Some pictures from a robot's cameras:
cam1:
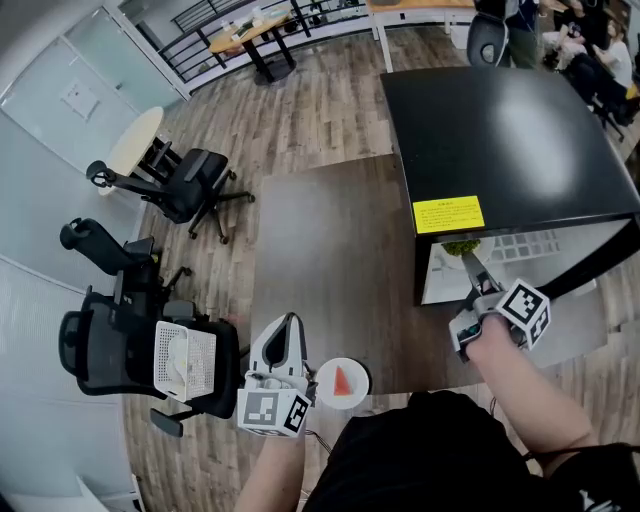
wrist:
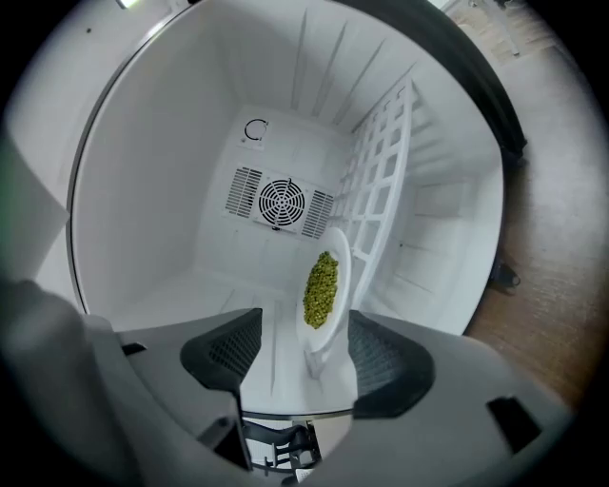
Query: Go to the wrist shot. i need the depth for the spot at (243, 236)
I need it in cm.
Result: 25.2 centimetres
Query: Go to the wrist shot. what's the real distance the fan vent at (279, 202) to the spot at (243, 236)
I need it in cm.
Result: 9.1 centimetres
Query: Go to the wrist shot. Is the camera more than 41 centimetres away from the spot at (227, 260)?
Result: no
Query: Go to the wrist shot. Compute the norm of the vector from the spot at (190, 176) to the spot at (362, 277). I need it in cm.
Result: 26.2 centimetres
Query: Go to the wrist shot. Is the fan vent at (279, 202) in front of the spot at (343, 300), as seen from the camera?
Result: no
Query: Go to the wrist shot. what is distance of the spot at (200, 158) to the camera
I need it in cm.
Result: 17.7 centimetres
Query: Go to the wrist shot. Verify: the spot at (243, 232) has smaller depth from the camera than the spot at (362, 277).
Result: no
